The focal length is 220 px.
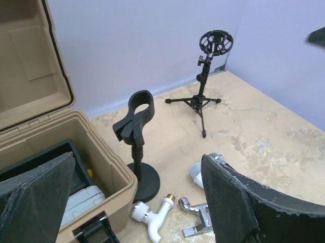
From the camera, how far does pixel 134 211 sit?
18.10 inches

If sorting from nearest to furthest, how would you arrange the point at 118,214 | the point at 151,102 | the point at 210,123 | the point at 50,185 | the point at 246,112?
the point at 50,185, the point at 118,214, the point at 151,102, the point at 210,123, the point at 246,112

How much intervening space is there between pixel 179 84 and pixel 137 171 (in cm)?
46.8

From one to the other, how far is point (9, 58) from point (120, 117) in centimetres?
37.5

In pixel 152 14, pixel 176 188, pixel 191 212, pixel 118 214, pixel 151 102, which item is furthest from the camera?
pixel 152 14

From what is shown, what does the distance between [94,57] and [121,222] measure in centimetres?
43.3

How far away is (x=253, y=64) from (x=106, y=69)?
58.4 cm

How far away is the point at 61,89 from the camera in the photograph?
0.450 metres

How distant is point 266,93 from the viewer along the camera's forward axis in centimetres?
87.9

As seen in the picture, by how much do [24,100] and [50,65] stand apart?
0.090 m

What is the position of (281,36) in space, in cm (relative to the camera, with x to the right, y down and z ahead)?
(40.5, -28.9, 76.3)

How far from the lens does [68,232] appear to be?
0.285m

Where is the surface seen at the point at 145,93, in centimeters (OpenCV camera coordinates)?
(-3.2, -5.0, 39.4)

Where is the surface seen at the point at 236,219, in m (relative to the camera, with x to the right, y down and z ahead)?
(0.031, 0.041, 0.092)

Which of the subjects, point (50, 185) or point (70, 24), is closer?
point (50, 185)

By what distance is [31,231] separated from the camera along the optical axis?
8.8 centimetres

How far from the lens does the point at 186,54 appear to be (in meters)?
0.809

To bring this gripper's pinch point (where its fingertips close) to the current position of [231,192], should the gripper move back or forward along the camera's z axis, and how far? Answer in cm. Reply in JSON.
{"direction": "back", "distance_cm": 5.0}

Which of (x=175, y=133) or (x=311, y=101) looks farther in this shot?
(x=311, y=101)

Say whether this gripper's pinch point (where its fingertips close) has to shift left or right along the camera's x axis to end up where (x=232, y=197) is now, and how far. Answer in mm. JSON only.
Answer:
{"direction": "right", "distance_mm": 47}

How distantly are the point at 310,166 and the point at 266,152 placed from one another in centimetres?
11.5

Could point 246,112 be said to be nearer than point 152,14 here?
No

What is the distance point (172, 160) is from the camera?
1.964ft

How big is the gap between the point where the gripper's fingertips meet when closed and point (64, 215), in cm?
25.1

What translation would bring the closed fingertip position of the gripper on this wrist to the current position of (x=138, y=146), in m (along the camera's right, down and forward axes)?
(-0.026, 0.017, 0.231)

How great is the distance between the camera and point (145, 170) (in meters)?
0.553

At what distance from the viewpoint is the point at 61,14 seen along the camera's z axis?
48.6 centimetres
